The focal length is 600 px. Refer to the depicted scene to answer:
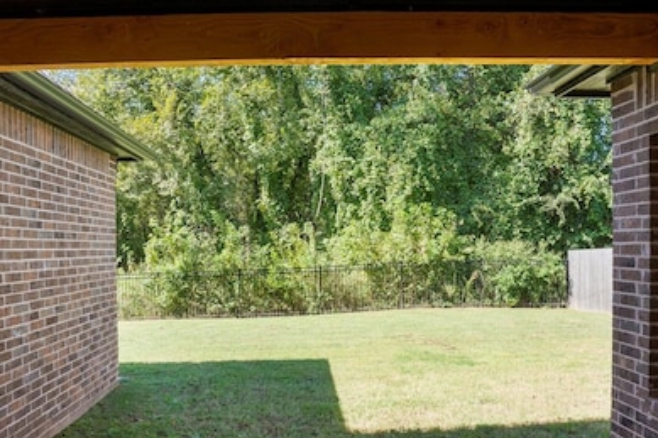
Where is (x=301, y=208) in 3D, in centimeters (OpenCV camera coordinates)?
(-83, -30, 1809)

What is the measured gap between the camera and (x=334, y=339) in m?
9.58

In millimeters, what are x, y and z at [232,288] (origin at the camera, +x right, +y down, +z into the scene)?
(-2149, 1546, 13161)

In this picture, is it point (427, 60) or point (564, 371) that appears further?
point (564, 371)

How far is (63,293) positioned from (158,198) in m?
13.8

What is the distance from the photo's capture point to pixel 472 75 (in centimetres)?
1782

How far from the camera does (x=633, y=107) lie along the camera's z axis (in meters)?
3.68

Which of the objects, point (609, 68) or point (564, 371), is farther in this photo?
point (564, 371)

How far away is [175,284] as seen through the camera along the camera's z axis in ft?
42.8

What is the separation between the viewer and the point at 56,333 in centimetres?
492

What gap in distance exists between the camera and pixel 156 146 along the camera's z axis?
1793cm

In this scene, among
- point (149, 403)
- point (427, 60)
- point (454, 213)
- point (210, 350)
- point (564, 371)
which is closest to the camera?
point (427, 60)

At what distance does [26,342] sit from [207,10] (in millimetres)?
2812

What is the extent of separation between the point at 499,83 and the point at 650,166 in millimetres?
15097

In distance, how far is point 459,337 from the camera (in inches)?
378

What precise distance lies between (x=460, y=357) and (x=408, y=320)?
3.59 m

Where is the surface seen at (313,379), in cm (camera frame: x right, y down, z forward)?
(-18, 183, 674)

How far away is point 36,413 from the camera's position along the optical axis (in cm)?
446

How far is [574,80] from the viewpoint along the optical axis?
13.2ft

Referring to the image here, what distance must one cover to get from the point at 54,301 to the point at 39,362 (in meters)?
0.56

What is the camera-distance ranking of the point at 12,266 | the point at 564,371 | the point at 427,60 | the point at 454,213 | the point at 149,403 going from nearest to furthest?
1. the point at 427,60
2. the point at 12,266
3. the point at 149,403
4. the point at 564,371
5. the point at 454,213

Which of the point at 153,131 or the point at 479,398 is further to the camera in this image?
the point at 153,131

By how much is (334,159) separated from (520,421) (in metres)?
12.8
